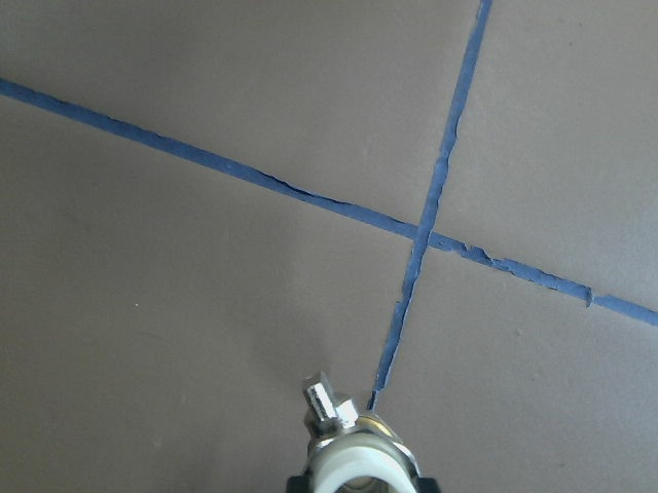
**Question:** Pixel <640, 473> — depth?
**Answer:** Somewhere near 316 mm.

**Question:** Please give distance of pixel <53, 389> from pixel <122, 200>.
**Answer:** I get 117 mm.

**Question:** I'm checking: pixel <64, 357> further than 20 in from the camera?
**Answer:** No

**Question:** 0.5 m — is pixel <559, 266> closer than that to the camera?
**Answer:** Yes

